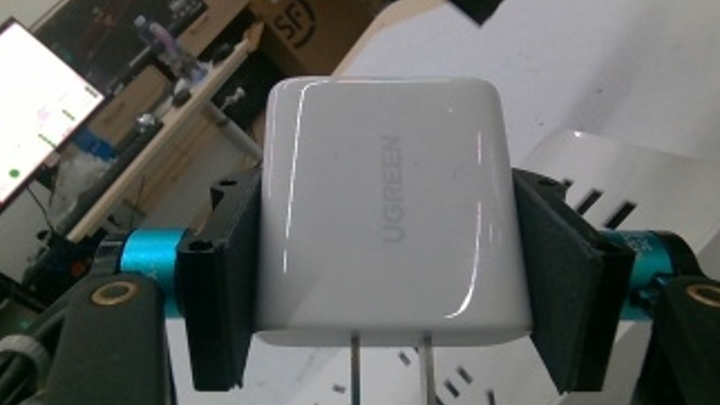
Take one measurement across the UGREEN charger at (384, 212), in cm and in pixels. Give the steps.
Actual size ≈ 4.3 cm
Edge pixels: (262, 212), (515, 212)
Size in the image = 515 - 262 = 253 px
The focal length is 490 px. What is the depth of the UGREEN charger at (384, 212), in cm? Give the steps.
Depth = focal length · actual size / size in the image = 490 · 4.3 / 253 = 8.3 cm
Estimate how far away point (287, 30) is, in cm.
245.3
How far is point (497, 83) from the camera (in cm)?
33.0
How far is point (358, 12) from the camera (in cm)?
263.3
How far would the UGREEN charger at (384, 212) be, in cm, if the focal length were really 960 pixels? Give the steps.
Depth = focal length · actual size / size in the image = 960 · 4.3 / 253 = 16.3 cm
